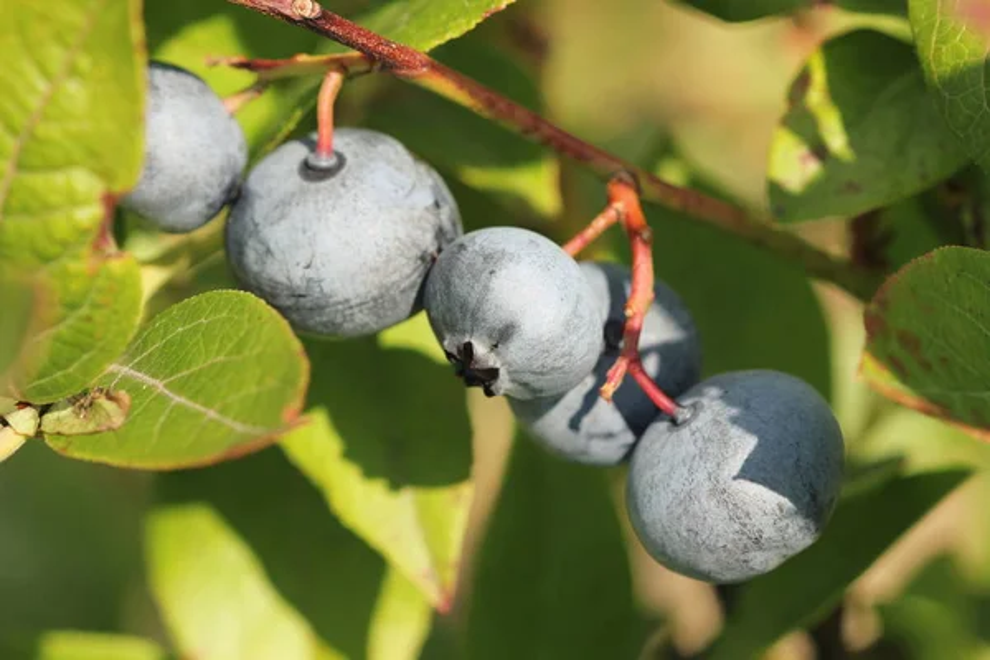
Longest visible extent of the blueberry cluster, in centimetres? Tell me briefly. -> That's around 4.5 centimetres.
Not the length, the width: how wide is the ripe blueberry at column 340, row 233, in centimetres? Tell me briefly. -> Just about 1.3 centimetres.
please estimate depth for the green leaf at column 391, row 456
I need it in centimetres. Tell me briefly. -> Its depth is about 12.9 centimetres.
